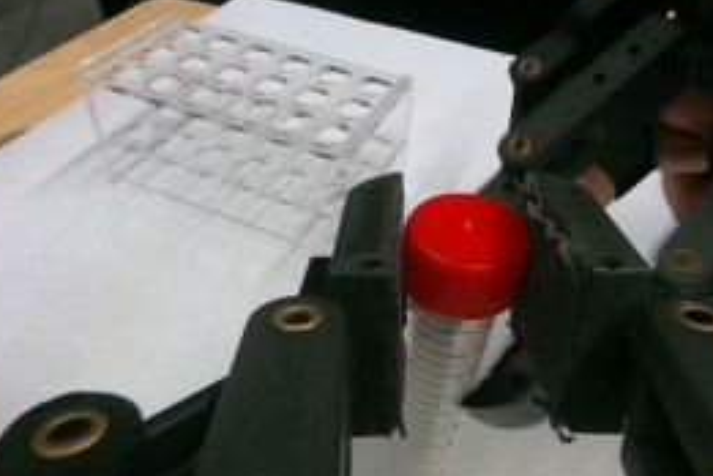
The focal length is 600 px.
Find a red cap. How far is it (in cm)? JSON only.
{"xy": [465, 236], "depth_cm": 10.1}
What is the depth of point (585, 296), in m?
0.072
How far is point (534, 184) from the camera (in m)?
0.103
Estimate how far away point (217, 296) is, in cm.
29.0
